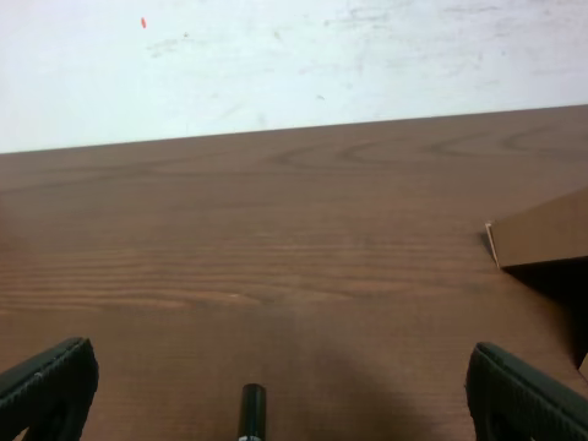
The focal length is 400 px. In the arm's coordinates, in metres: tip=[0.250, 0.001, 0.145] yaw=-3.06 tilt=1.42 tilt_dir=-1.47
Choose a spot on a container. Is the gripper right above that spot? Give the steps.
Container: pixel (569, 230)
Where the gripper would land: below the image
Offset right in the image ≈ 0.170 m
Offset up in the image ≈ 0.135 m
Image right, in the arm's axes = (cos(yaw), sin(yaw)) = (cos(-3.06), sin(-3.06)) = (-0.997, -0.082)
Image up, in the arm's axes = (-sin(yaw), cos(yaw)) = (0.082, -0.997)
Move = offset right × image right + offset up × image up = 0.170 × (-0.997, -0.082) + 0.135 × (0.082, -0.997) = (-0.158, -0.149) m
Target = tip + move = (0.250, 0.001) + (-0.158, -0.149) = (0.092, -0.148) m
Length of the move = √((-0.158)² + (-0.149)²) = 0.217 m
Lined up (within 0.02 m)? 0.217 ≥ 0.02, so no
